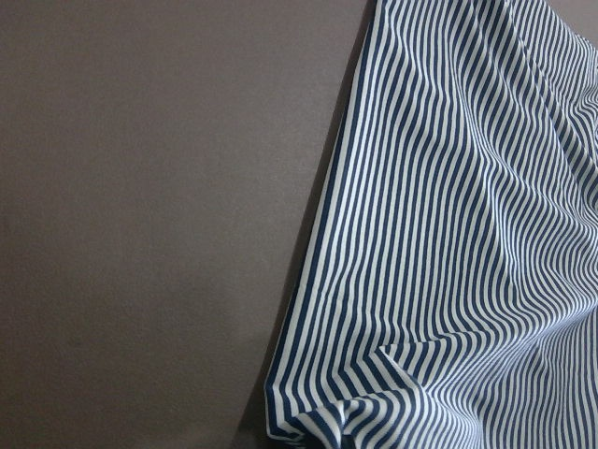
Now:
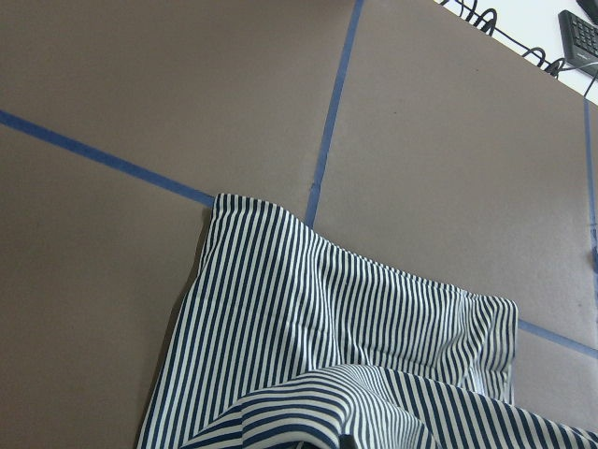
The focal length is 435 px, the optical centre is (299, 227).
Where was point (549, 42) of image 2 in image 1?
out of view
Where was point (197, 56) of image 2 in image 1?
out of view
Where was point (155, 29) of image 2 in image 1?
out of view
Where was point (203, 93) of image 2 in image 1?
out of view
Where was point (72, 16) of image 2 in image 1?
out of view
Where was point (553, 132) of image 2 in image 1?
out of view
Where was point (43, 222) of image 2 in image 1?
out of view
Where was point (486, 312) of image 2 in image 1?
out of view
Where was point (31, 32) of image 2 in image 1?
out of view
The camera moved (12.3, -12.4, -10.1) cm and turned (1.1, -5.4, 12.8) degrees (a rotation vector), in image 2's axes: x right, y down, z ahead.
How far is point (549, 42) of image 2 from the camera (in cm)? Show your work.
In image 1: out of view, so can't triangulate
Estimated depth ≈ 89.7 cm
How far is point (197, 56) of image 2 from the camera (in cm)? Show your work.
In image 1: out of view, so can't triangulate
Estimated depth ≈ 41.0 cm
